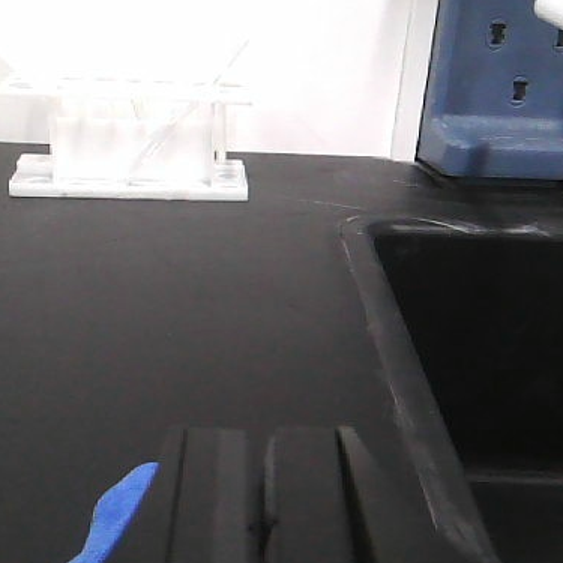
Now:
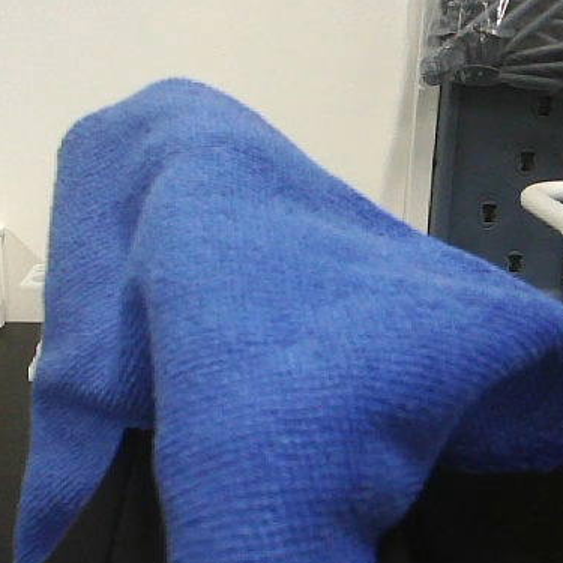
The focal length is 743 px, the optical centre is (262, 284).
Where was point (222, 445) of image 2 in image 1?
out of view
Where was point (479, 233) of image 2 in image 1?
[486, 56]
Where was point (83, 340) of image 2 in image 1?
out of view
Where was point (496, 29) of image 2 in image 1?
out of view
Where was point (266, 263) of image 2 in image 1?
out of view
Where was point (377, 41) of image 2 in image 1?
out of view
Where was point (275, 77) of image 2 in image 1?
out of view
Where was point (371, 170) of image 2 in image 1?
out of view
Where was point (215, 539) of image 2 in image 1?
out of view
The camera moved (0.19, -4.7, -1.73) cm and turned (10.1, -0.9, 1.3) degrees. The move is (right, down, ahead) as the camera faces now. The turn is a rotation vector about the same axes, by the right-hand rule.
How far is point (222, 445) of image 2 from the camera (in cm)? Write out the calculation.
Match in image 1: out of view, so can't triangulate
Depth: about 8.1 cm
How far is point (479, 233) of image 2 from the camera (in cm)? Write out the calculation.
Match in image 1: (486, 56)
Lens distortion: small
Without the rotation = (486, 56) rotated by (-10.1, 0.9, -1.3) degrees = (487, 188)
Disparity in y = 188 - 233 = -45 px
Pixels from centre = 188 - 284 = -96 px
Depth = (focal length * move down - pixels from centre * move ahead) / disparity = (743 * (-4.7) - (-96) * (-1.73)) / (-45) = (-3492.1 - 166.08) / (-45) = -3658.18 / (-45) = 81.3 cm
